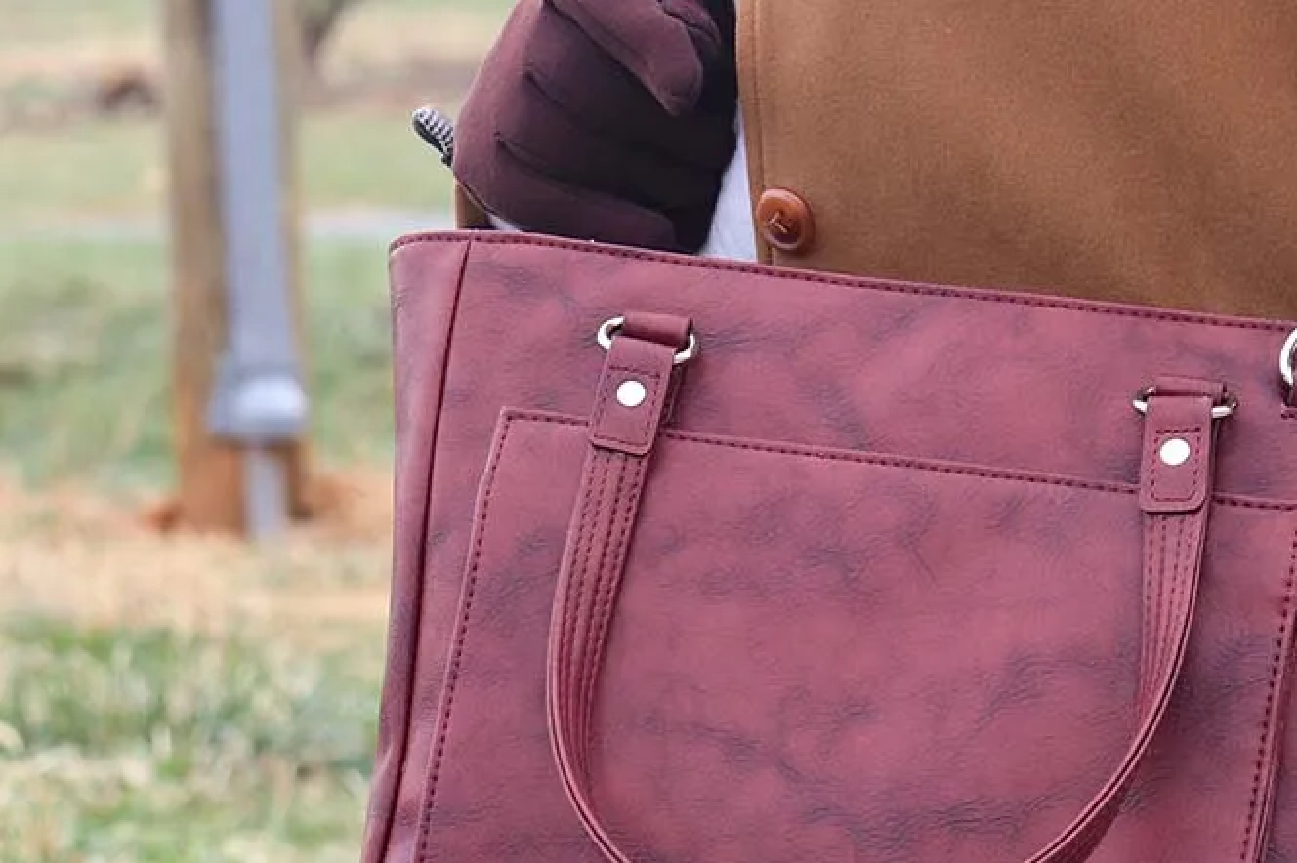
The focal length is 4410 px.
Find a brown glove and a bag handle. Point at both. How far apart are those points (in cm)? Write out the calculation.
Brown glove: at (600, 112), depth ≈ 146.7 cm
Bag handle: at (598, 604), depth ≈ 134.3 cm
Gap across the image ≈ 16.1 cm
Depth gap = 146.7 - 134.3 = 12.4 cm
Distance = √(gap across the image² + depth gap²) = √(16.1² + 12.4²) = 20.3 cm
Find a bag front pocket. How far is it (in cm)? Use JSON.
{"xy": [864, 758], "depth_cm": 131.9}
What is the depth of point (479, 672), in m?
1.361
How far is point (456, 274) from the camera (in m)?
1.394
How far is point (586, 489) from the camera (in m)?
1.352
